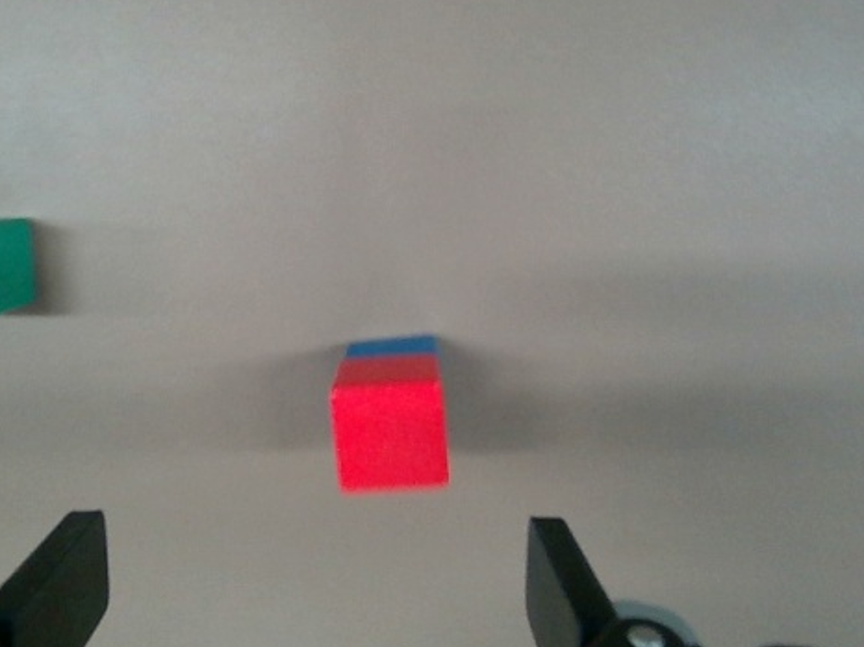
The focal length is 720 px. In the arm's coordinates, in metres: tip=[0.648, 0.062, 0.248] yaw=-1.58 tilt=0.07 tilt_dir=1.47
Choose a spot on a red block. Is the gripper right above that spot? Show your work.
Red block: at (386, 399)
Where the gripper would land: (377, 331)
Gap right in the picture ≈ 0.008 m
Gap up in the picture ≈ -0.012 m
Picture right, in the arm's axes = (cos(yaw), sin(yaw)) = (cos(-1.58), sin(-1.58)) = (-0.009, -1.000)
Picture up, in the arm's axes = (-sin(yaw), cos(yaw)) = (1.000, -0.009)
Move = gap right * picture right + gap up * picture up = 0.008 * (-0.009, -1.000) + (-0.012) * (1.000, -0.009) = (-0.012, -0.008) m
Goal = tip + move = (0.648, 0.062) + (-0.012, -0.008) = (0.636, 0.054) m
Distance to move = sqrt((-0.012)^2 + (-0.008)^2) = 0.014 m
Lined up (within 0.02 m)? 0.014 < 0.02, so yes
